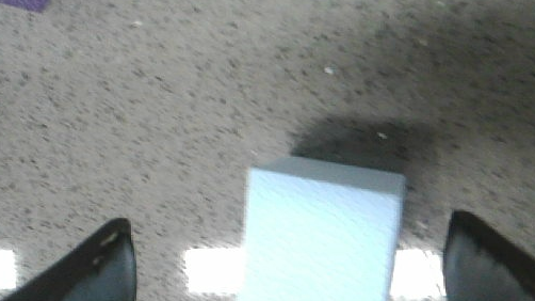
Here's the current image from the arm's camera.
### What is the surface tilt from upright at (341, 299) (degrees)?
~89°.

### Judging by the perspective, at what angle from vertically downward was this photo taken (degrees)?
~17°.

